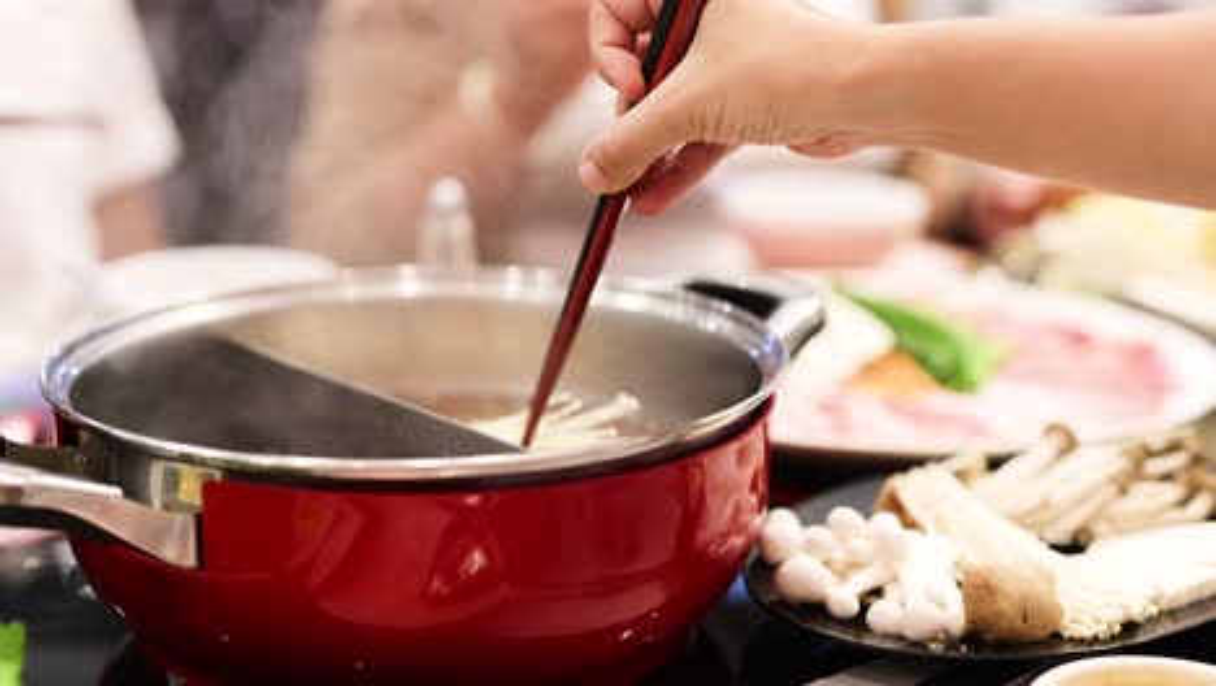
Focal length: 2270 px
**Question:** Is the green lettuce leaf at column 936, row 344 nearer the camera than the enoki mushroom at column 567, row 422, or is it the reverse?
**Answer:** the enoki mushroom

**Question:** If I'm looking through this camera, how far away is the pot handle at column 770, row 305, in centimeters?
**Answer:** 97.4 cm

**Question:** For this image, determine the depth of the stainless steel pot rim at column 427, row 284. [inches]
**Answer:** 39.9 in

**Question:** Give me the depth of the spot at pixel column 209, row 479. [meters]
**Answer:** 0.791 m

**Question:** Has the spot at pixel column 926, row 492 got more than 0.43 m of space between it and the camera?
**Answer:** yes

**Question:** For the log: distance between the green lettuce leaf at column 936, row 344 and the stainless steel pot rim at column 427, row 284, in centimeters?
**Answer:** 32.0 cm

